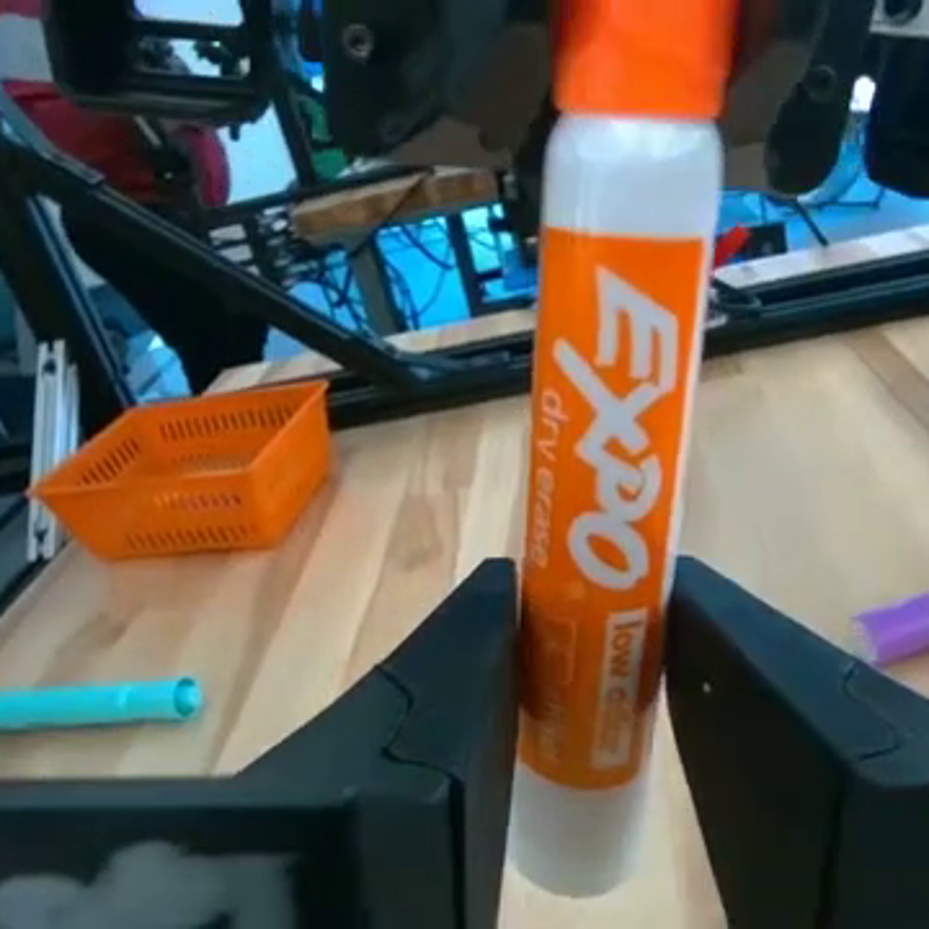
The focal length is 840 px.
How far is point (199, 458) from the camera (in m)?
0.566
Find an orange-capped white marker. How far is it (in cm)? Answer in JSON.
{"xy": [636, 150], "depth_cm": 7.4}
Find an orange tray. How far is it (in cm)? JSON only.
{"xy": [199, 476], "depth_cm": 45.7}
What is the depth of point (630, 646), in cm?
9.3
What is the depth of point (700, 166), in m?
0.076
